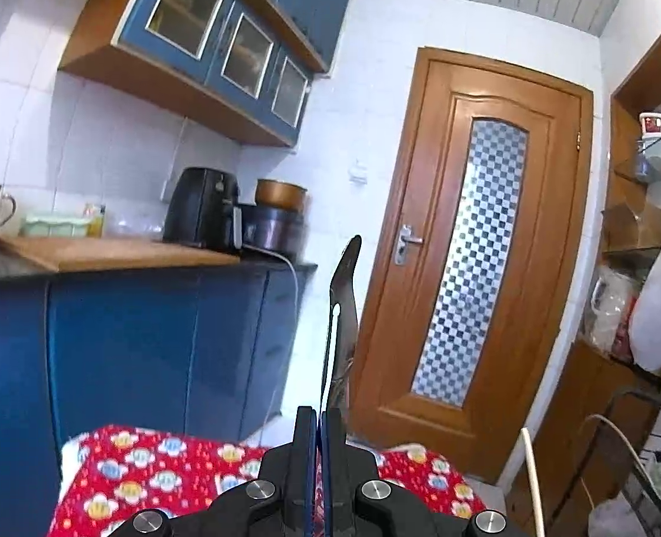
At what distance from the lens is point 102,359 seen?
2.100 feet

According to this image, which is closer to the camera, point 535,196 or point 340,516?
point 340,516

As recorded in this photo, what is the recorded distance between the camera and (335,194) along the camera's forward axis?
164.7 cm

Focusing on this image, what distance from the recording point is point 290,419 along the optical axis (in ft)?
5.639

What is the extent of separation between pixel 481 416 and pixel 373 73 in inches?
66.21

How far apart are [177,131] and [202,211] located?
1.484ft

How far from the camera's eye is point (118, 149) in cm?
107.7

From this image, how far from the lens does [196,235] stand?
3.803ft

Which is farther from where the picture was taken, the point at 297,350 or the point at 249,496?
the point at 297,350

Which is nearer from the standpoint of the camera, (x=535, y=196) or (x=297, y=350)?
(x=535, y=196)

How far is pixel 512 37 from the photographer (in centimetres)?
137.5

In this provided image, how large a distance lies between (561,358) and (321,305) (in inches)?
44.06

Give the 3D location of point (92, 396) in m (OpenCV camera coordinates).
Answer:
(-0.509, 0.253, 0.619)

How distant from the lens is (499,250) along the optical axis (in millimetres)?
1437

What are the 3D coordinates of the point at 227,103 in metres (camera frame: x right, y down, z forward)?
(-0.346, -0.585, 1.140)

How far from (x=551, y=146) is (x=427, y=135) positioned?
0.574 m

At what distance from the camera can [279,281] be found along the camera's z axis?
140.2 centimetres
